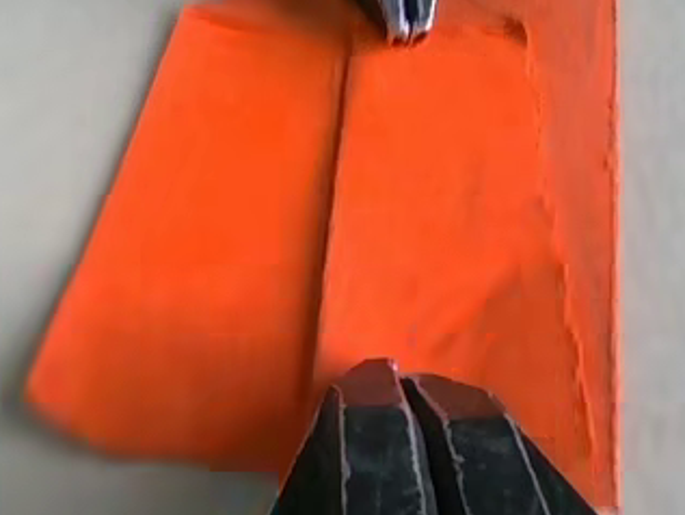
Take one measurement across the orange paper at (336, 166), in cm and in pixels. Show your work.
Real size: about 7.5 cm
Endpoints: (124, 166), (614, 166)
Apparent size = 614 - 124 = 490 px
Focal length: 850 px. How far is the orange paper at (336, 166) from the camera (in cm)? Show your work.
Depth = focal length * real size / apparent size = 850 * 7.5 / 490 = 13.0 cm
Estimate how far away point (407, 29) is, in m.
0.13
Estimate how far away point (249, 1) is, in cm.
14.8
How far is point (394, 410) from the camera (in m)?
0.08
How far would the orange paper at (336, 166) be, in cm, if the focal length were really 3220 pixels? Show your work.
Depth = focal length * real size / apparent size = 3220 * 7.5 / 490 = 49.3 cm
